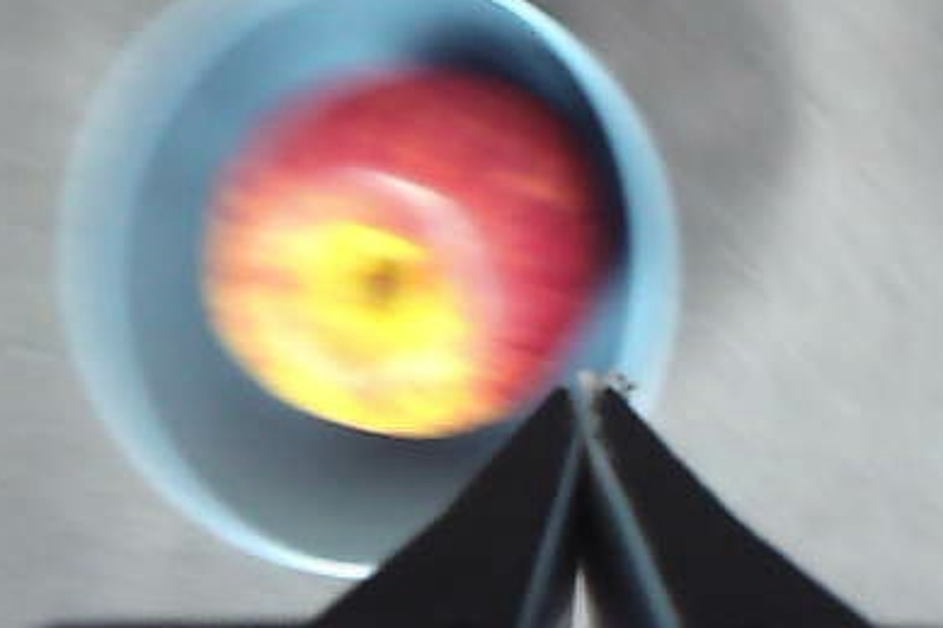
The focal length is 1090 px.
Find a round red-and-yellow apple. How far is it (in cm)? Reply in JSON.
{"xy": [406, 243], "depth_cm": 20.3}
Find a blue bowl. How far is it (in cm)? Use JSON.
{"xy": [313, 495], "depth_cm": 22.8}
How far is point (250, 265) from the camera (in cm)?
21.2
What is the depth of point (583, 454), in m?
0.111
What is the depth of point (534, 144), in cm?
20.5
